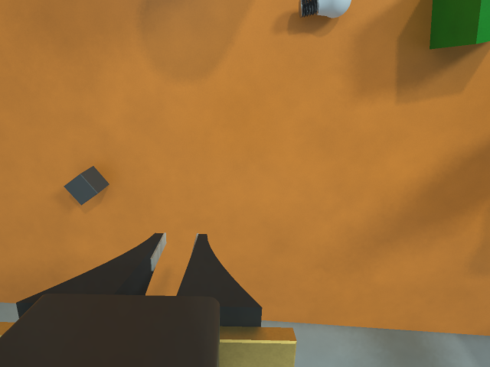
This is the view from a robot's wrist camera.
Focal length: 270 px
(1) from the fingertips, is the surface at (302, 21) under 45 cm away
Yes or no?
Solution: Yes.
(2) What's the horizontal offset of the surface at (19, 164) from the tool tip in this view?
Solution: Left by 18.3 cm.
(3) What's the forward offset of the bulb at (323, 8) from the fingertips along the tool axis?
Solution: Roughly 7.0 cm.
(4) Does aligning the hand with the bulb at (323, 8) involve moving right? Yes or no?
Solution: Yes.
(5) How far are the gripper fingertips from the cube at (86, 185)?
Solution: Roughly 14.1 cm.
(6) Horizontal and vertical move so the jaws point at the surface at (435, 287)?
Solution: Right by 24.7 cm / down by 10.9 cm.
(7) Along the direction of approach, how far does the surface at (19, 164) lie ahead of the tips?
Solution: Roughly 12.5 cm.
